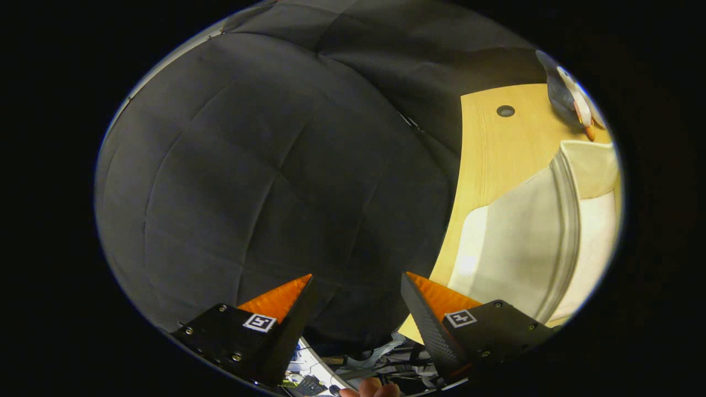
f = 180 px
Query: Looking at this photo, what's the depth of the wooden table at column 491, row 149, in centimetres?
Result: Around 33.1 centimetres
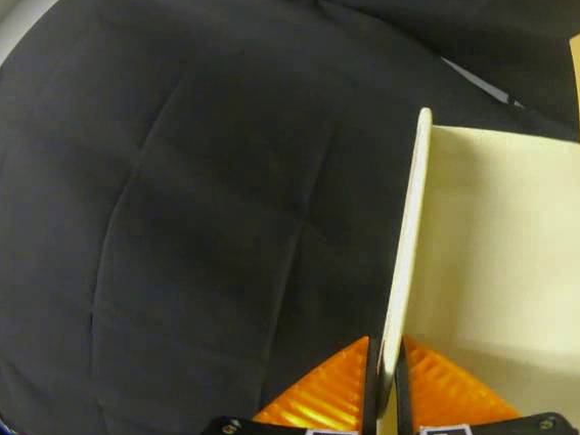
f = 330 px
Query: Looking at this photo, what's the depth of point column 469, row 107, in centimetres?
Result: Around 66.3 centimetres
